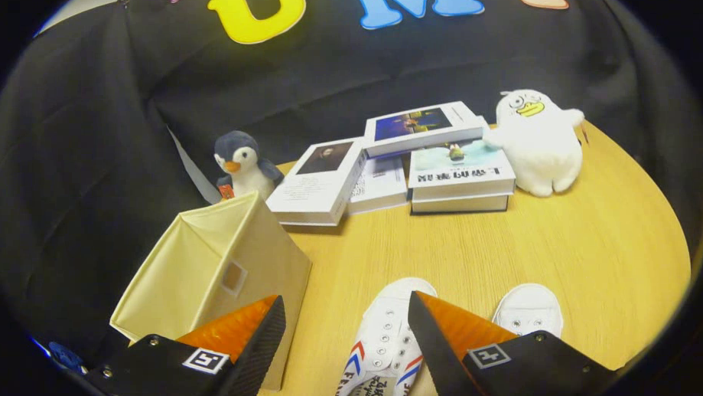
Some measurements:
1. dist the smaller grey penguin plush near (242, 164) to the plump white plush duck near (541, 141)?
56.6 cm.
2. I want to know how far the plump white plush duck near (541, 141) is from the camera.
29.6 cm.
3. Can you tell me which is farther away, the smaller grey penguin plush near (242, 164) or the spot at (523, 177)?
The smaller grey penguin plush near (242, 164).
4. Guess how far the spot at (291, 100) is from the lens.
75.1 cm.
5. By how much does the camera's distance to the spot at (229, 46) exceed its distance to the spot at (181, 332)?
33.0 cm.
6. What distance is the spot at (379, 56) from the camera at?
61.3 cm.
